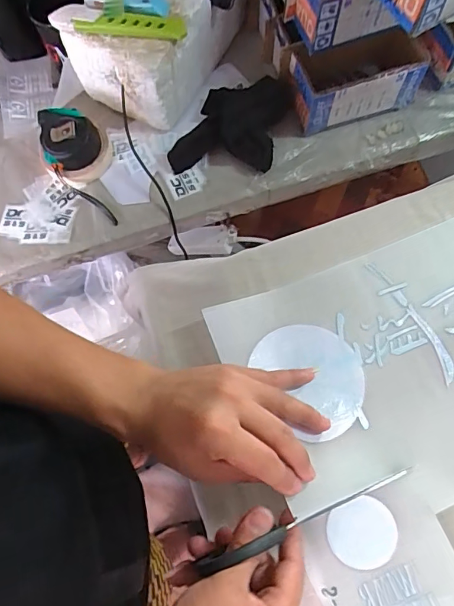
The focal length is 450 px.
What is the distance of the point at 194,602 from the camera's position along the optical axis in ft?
0.879

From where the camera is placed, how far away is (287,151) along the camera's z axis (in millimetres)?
600

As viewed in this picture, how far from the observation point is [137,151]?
0.619 m

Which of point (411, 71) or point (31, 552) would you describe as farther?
point (411, 71)

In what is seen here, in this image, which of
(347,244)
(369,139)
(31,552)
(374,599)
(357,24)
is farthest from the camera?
(369,139)

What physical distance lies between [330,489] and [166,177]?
1.433 feet

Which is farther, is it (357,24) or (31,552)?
(357,24)

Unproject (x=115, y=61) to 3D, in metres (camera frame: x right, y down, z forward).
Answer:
(-0.135, -0.292, 0.542)

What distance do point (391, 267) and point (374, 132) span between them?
11.05 inches

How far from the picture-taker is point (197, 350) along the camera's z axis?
41.4 cm

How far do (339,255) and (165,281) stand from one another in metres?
0.166

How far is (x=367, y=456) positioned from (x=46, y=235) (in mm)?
464

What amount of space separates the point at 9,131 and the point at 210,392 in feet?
1.781

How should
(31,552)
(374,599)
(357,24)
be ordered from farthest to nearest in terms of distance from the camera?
(357,24) > (374,599) > (31,552)

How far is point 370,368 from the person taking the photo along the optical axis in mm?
384

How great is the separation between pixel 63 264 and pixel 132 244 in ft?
0.305

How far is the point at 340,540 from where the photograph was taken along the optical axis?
34.4cm

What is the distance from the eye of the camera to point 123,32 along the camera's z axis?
533 mm

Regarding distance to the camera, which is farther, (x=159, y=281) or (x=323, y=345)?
(x=159, y=281)

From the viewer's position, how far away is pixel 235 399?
0.298 m

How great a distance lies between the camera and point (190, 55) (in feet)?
1.907

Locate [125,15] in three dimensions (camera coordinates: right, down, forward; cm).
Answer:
(-11.9, -33.7, 52.5)

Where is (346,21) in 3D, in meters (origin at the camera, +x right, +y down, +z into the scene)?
(0.138, -0.325, 0.518)
